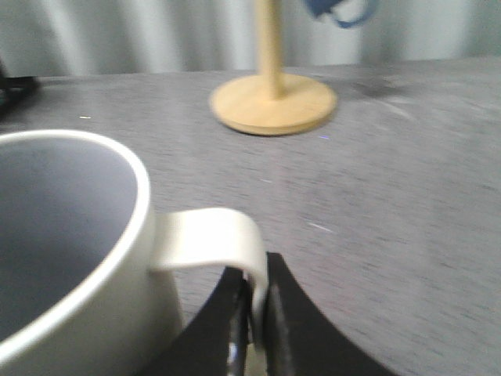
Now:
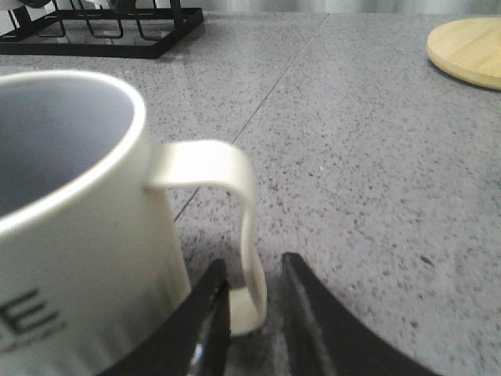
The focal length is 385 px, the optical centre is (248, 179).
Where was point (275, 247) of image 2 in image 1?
hidden
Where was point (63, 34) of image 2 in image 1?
out of view
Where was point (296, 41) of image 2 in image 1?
[119, 102]
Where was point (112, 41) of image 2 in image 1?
out of view
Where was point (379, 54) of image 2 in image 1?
[184, 110]
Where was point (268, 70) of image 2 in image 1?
hidden
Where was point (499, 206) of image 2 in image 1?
hidden
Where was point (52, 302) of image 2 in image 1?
out of view
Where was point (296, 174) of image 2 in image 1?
hidden
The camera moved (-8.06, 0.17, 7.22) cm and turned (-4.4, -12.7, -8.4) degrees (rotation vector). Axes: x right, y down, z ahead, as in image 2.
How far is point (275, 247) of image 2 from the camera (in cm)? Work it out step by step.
Match in image 1: hidden, so can't triangulate
Depth by eye ≈ 18.1 cm
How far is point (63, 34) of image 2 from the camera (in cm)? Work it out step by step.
Match in image 1: out of view, so can't triangulate
Depth by eye ≈ 46.0 cm
